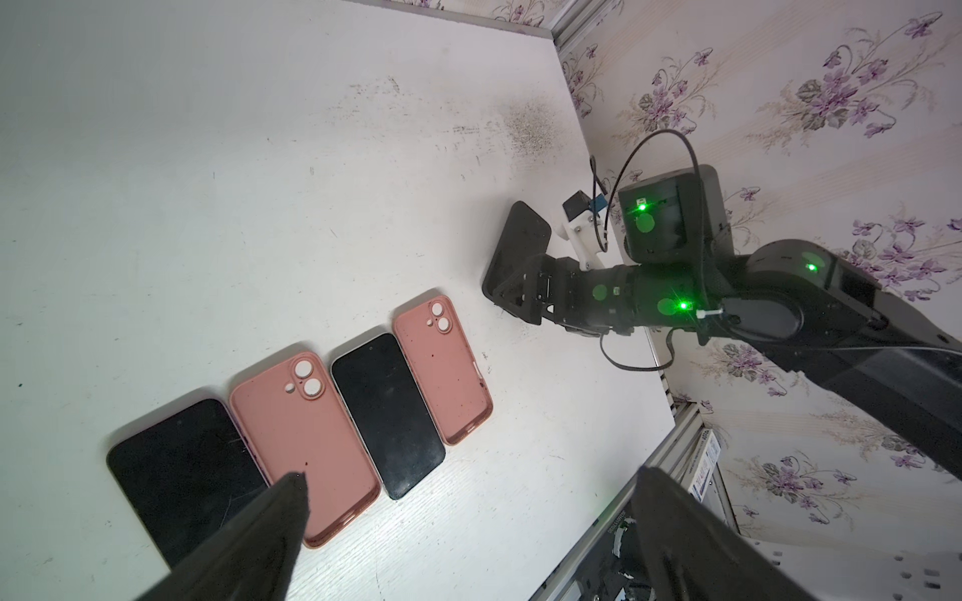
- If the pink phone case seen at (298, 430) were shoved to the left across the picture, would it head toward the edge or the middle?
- The edge
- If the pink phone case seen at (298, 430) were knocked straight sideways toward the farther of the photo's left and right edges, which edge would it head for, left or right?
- Right
